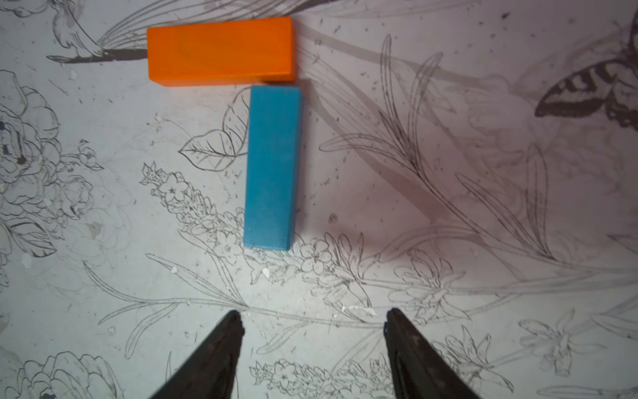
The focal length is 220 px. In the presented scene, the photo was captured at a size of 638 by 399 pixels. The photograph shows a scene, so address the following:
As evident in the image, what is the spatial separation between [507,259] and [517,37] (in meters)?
0.117

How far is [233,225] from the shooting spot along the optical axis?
15.4cm

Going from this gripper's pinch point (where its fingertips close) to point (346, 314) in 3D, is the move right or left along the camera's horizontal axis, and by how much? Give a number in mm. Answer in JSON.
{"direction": "right", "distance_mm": 21}

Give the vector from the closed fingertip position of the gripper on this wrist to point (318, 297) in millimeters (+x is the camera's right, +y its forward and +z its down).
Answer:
(2, 56, 13)

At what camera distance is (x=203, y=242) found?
15.8 centimetres

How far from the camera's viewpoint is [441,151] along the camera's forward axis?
133 mm

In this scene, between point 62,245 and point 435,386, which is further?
point 62,245

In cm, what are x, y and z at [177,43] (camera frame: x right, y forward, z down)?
(-8.1, 13.3, -8.4)

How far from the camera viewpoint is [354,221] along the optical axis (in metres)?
0.143

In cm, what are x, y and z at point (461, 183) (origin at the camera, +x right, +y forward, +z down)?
(8.8, 13.3, -0.7)

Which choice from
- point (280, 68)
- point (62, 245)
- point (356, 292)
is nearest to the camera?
point (280, 68)

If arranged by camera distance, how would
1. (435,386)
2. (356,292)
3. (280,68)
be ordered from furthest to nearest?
(356,292), (280,68), (435,386)

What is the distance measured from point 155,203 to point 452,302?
0.685ft

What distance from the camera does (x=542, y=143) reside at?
12.6cm

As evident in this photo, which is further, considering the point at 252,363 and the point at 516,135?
the point at 252,363

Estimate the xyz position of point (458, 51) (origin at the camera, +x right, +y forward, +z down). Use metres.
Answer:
(0.082, 0.127, -0.077)

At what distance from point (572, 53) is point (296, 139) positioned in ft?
0.509

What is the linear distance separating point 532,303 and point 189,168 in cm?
23.1

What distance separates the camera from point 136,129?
0.157m

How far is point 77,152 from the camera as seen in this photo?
165 millimetres

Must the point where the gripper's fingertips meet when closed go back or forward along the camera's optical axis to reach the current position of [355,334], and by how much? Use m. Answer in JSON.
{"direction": "forward", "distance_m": 0.055}

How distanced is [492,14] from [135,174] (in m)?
0.243

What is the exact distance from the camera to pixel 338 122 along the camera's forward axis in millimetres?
139

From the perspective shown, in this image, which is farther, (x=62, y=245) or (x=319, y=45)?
(x=62, y=245)

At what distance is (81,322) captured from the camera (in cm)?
17.9

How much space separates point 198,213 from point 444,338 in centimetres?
18.0

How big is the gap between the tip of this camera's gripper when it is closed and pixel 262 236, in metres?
0.059
